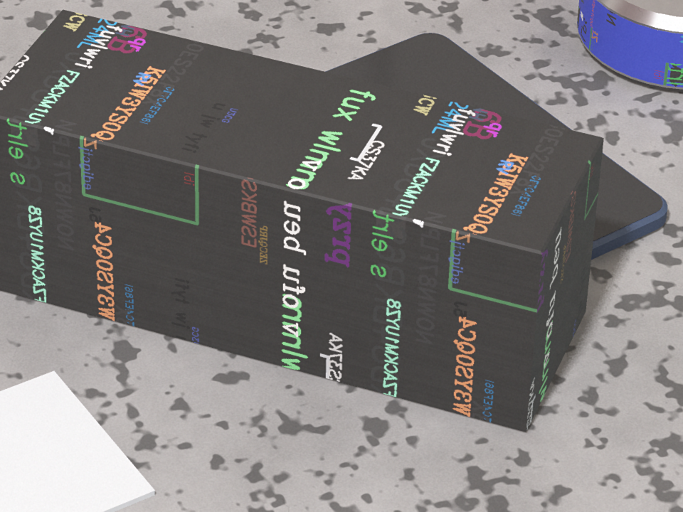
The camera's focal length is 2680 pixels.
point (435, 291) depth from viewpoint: 89 cm
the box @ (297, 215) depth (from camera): 89 cm
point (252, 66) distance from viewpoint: 94 cm
